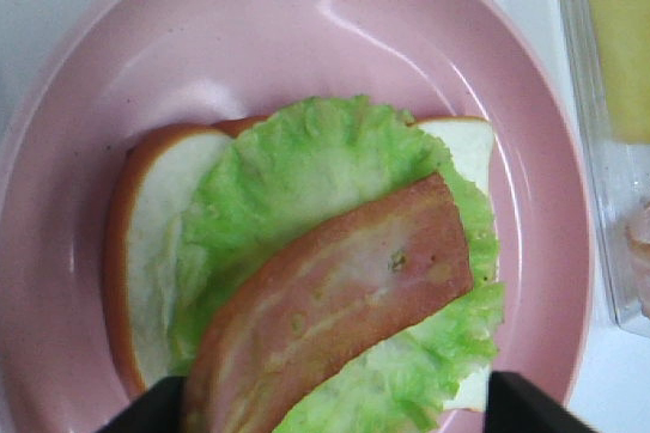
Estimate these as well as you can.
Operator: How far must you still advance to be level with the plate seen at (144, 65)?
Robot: Approximately 6.7 cm
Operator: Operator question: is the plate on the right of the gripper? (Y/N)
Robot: N
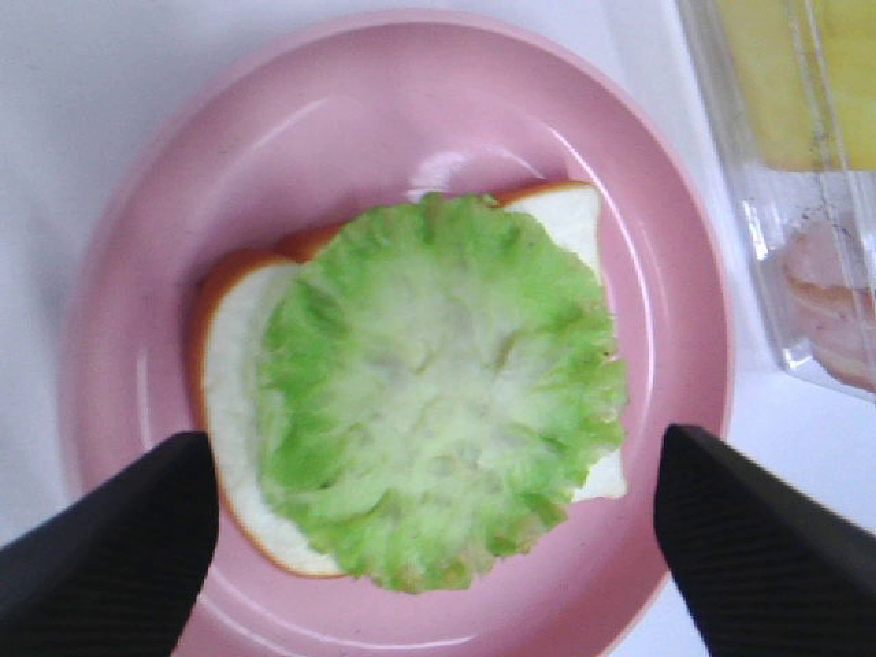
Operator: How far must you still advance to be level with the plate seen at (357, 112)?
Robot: Approximately 9.8 cm
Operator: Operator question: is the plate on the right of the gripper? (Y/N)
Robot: N
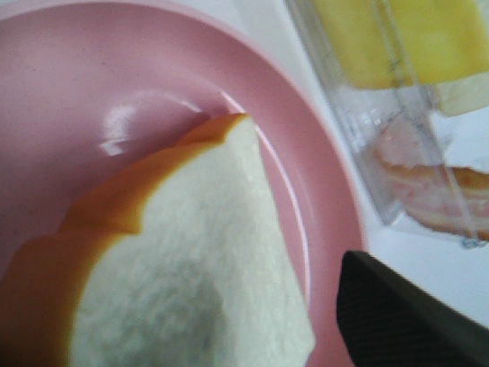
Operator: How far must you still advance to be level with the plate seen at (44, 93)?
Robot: Approximately 4.4 cm
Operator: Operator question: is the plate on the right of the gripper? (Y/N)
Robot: N
